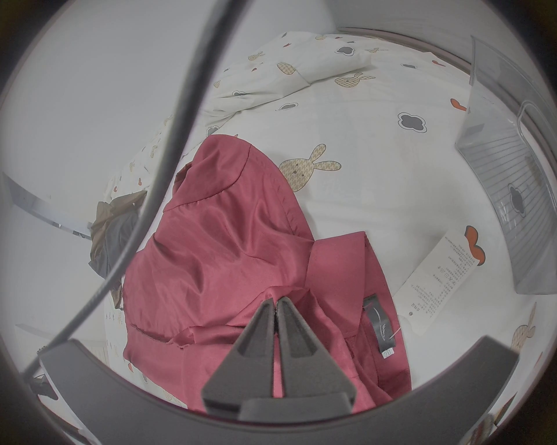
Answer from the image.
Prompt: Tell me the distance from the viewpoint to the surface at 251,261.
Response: Roughly 18 cm from the viewpoint.

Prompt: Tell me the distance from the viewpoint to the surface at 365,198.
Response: Roughly 15 cm from the viewpoint.

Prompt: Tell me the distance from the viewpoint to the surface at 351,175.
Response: Roughly 17 cm from the viewpoint.

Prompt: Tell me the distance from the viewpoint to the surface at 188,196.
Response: Roughly 18 cm from the viewpoint.

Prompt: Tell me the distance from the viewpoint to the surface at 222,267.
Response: Roughly 19 cm from the viewpoint.

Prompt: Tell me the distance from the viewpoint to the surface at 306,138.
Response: Roughly 22 cm from the viewpoint.

